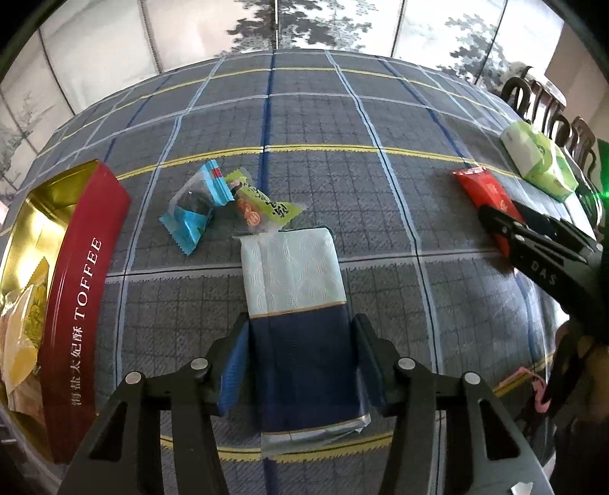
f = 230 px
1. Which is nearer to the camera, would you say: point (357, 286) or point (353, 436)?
point (353, 436)
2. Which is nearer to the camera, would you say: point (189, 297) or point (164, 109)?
point (189, 297)
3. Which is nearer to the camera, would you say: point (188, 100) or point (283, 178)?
point (283, 178)
